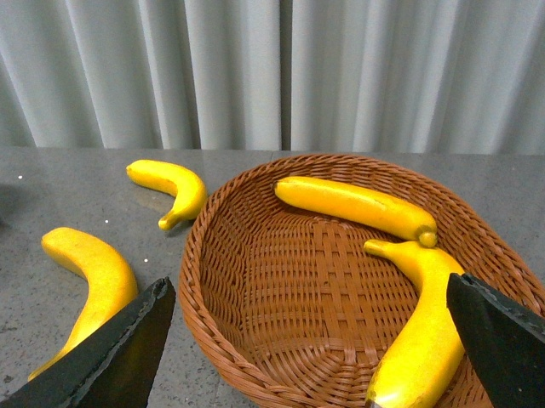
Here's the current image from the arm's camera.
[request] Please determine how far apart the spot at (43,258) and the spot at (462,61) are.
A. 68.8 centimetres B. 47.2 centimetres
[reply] A
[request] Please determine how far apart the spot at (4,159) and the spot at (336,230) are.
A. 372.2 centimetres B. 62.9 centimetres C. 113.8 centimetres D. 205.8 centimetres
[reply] B
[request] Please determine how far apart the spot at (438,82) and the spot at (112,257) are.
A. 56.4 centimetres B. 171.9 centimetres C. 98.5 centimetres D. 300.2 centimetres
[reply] A
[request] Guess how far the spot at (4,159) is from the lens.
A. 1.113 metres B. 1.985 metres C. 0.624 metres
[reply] C
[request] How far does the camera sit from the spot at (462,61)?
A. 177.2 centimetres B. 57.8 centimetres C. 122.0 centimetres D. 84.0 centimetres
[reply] B
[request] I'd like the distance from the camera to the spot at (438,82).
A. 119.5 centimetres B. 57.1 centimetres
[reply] B
